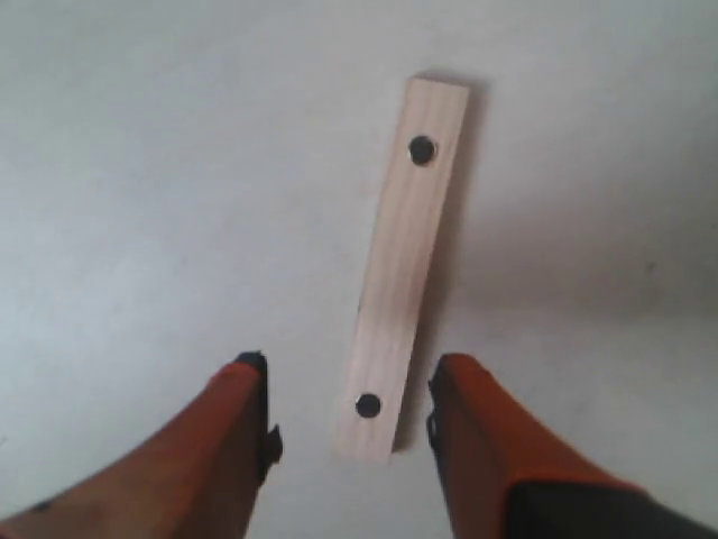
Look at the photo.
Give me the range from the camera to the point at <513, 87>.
Around 0.152 m.
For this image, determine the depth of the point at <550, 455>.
It's 0.079 m away.
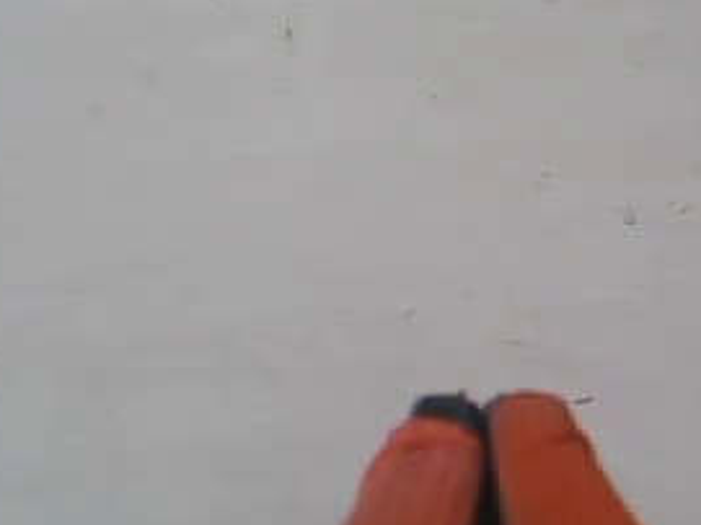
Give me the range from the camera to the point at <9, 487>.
Around 0.362 m.
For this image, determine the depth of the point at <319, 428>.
It's 0.360 m away.
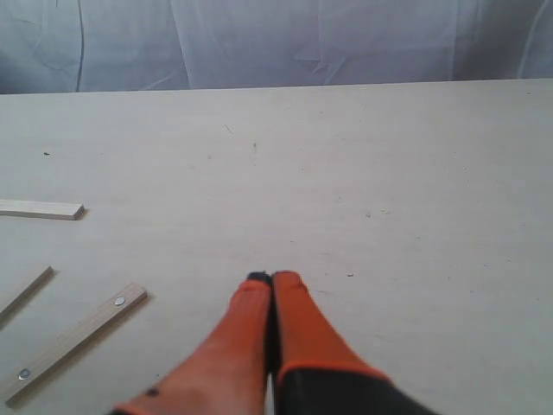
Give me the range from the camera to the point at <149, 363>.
Around 0.296 m.
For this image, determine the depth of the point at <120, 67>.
It's 0.834 m away.
